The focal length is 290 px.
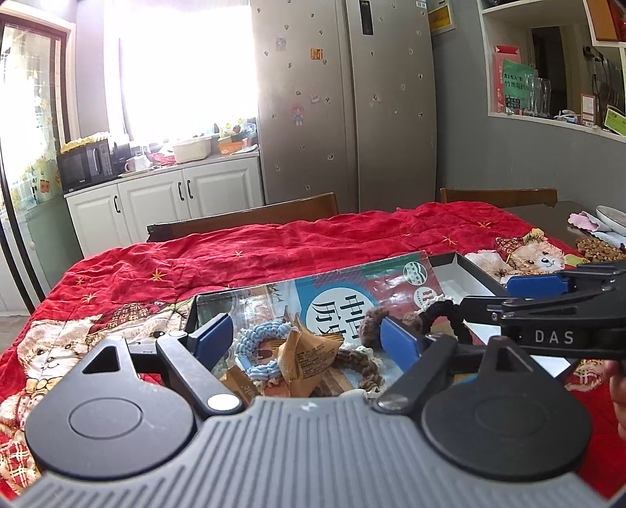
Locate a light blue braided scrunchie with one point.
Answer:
(260,344)

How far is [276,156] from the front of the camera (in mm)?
1265

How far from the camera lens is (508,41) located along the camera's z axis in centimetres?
82.4

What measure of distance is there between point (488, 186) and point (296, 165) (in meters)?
0.902

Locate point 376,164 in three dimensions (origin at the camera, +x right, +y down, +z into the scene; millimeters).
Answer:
(326, -408, 1355)

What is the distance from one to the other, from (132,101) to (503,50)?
2.316 meters

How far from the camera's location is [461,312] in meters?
0.196

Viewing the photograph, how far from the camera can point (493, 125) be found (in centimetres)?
101.4

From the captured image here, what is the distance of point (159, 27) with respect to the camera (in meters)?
1.458

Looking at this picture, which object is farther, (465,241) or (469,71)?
(469,71)

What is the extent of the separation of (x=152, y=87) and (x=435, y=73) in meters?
1.883

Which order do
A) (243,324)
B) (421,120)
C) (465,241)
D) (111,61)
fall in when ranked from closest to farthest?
1. (243,324)
2. (465,241)
3. (421,120)
4. (111,61)

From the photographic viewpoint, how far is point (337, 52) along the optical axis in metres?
1.102

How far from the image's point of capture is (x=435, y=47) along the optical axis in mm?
1199

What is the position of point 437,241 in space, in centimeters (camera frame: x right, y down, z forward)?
(20.6, -1.2, 44.0)

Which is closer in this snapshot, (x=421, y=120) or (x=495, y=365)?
(x=495, y=365)

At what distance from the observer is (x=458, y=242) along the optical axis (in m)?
0.438

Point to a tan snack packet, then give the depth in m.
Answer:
(309,358), 0.191 m

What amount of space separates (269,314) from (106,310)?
0.790ft
